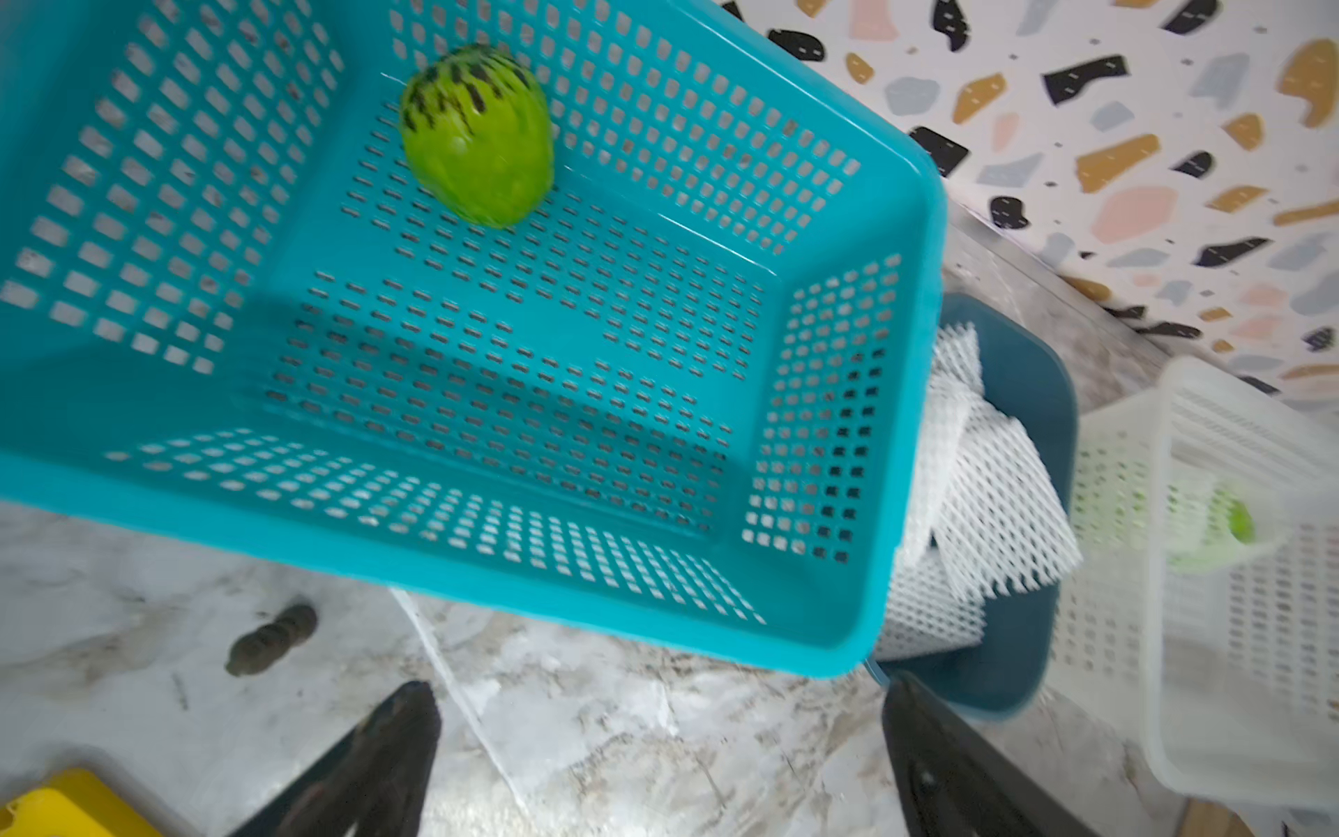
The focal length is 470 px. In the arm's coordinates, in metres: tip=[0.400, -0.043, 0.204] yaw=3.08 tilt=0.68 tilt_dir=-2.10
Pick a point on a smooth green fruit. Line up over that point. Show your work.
Smooth green fruit: at (476, 134)
Where the gripper would land: (581, 608)
Error right in the picture ≈ -0.046 m
Error up in the picture ≈ 0.192 m
Picture right, in the arm's axes = (cos(yaw), sin(yaw)) = (cos(3.08), sin(3.08)) = (-0.998, 0.062)
Picture up, in the arm's axes = (-sin(yaw), cos(yaw)) = (-0.062, -0.998)
Move = error right × picture right + error up × picture up = -0.046 × (-0.998, 0.062) + 0.192 × (-0.062, -0.998) = (0.034, -0.194) m
Target = tip + move = (0.400, -0.043) + (0.034, -0.194) = (0.434, -0.237) m
Distance to move = √(0.034² + (-0.194)²) = 0.197 m
Already lined up (within 0.02 m)? 0.197 ≥ 0.02, so no
